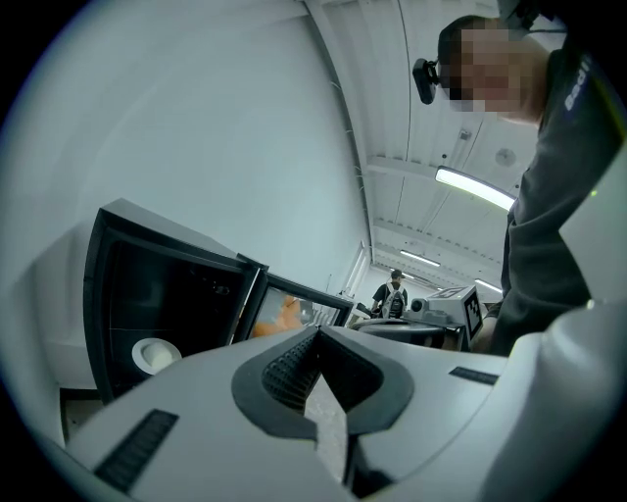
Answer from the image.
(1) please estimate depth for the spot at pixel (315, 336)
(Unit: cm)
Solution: roughly 10.1 centimeters
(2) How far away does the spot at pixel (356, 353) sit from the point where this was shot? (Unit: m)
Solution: roughly 0.068 meters
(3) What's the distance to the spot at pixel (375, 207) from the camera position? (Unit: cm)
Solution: roughly 305.3 centimeters
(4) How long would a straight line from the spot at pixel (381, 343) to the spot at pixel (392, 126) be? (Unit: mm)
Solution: roughly 2082 millimeters
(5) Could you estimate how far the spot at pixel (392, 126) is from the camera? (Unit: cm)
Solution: roughly 127.1 centimeters
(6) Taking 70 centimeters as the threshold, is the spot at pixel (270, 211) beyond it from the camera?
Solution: yes
